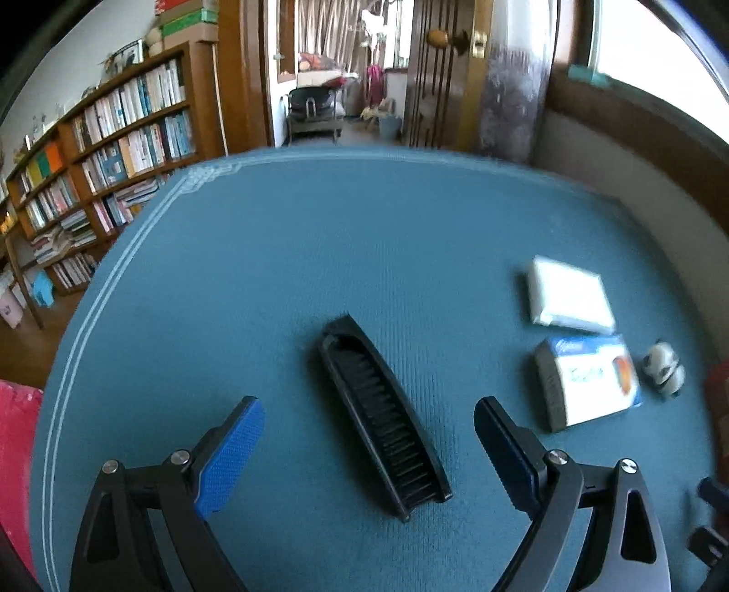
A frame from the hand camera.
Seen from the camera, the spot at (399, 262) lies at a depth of 186 mm.
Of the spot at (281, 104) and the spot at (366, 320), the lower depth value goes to the spot at (366, 320).
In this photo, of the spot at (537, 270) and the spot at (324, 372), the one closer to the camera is the spot at (324, 372).
